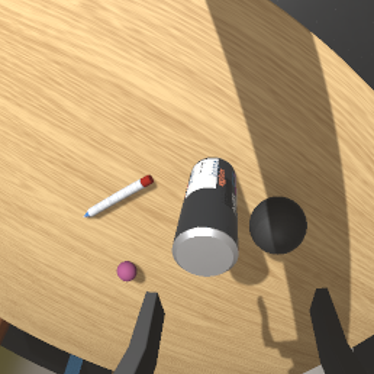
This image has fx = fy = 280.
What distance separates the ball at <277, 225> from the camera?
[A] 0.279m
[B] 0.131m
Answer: [A]
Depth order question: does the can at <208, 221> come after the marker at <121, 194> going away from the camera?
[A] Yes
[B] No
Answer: [B]
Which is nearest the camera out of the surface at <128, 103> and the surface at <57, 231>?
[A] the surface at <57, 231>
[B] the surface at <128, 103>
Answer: [B]
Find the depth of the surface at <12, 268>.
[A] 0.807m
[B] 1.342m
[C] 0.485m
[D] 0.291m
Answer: [C]
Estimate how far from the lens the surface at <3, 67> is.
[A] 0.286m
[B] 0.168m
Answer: [A]
